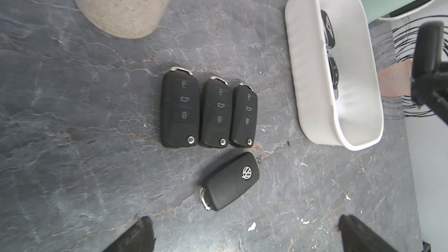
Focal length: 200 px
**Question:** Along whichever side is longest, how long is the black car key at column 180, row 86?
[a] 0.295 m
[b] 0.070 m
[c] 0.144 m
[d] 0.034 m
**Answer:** [b] 0.070 m

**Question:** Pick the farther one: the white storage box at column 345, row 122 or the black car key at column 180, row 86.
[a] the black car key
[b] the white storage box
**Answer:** [b] the white storage box

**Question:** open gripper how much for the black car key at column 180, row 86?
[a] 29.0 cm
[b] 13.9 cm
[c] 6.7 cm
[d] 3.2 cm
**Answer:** [d] 3.2 cm

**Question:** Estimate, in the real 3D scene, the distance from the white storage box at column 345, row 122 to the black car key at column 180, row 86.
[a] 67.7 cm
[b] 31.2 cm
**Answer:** [b] 31.2 cm

